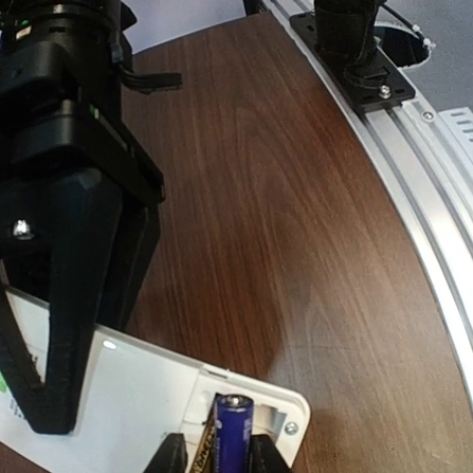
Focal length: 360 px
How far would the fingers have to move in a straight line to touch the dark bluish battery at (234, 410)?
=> 0.9 in
